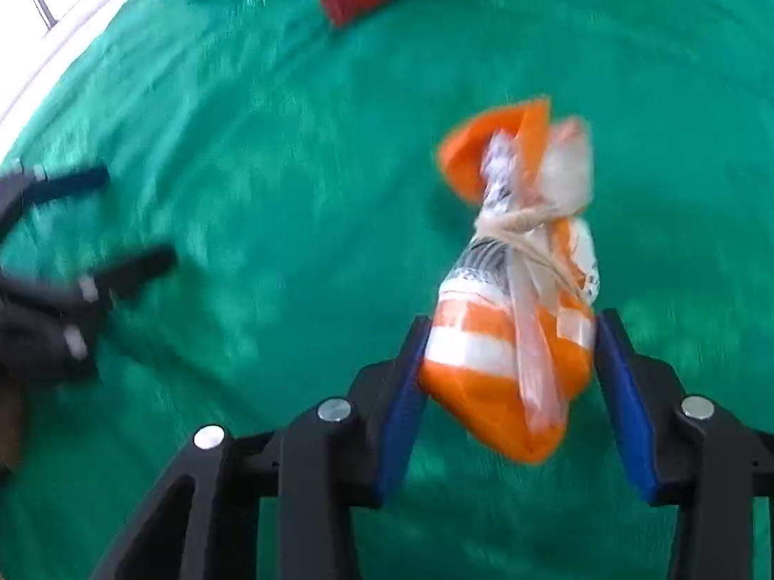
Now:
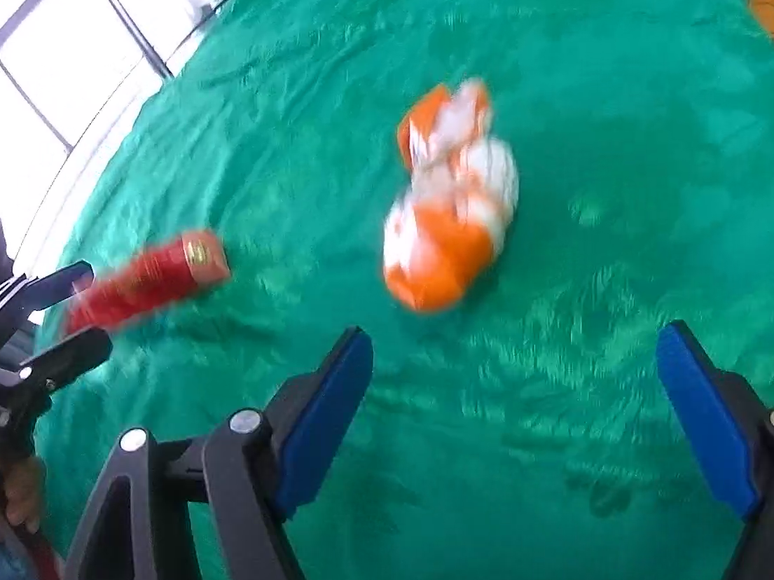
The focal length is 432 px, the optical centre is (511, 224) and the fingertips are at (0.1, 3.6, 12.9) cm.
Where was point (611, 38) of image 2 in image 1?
[685, 91]
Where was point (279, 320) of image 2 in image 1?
[228, 369]
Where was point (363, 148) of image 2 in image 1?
[367, 152]
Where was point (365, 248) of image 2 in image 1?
[356, 300]
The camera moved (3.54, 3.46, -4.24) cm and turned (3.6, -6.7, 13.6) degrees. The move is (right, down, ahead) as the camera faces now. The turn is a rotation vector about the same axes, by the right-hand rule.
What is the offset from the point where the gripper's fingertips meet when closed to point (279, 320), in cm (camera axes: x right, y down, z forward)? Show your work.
Match in image 1: (228, 369)
Lens distortion: too large to triangulate
Depth: about 16.8 cm
Right of the camera: about -10.3 cm
Down from the camera: about 4.2 cm
From the fingertips = (right, down, depth) - fingertips = (-10.3, 4.2, 16.8) - (0.1, 3.6, 12.9) = (-10.4, 0.6, 3.9) cm
Is that point where the fingertips would close? no
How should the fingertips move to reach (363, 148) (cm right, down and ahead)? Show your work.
Match in image 1: (367, 152)
Lens distortion: small
With the camera's turn undone = (367, 152) rotated by (-3.6, 6.7, -13.6) degrees = (412, 210)
Disparity in y = 210 - 148 = 62 px
Pixels from centre = 210 - 224 = -14 px
Depth = (focal length * move down - pixels from centre * move ahead) / disparity = (432 * 3.46 - (-14) * (-4.24)) / 62 = (1494.72 - 59.36) / 62 = 1435.36 / 62 = 23.2 cm
Right of the camera: about -8.3 cm
Down from the camera: about -4.3 cm
From the fingertips = (right, down, depth) - fingertips = (-8.3, -4.3, 23.2) - (0.1, 3.6, 12.9) = (-8.4, -7.9, 10.3) cm
Is that point where the fingertips would close? no
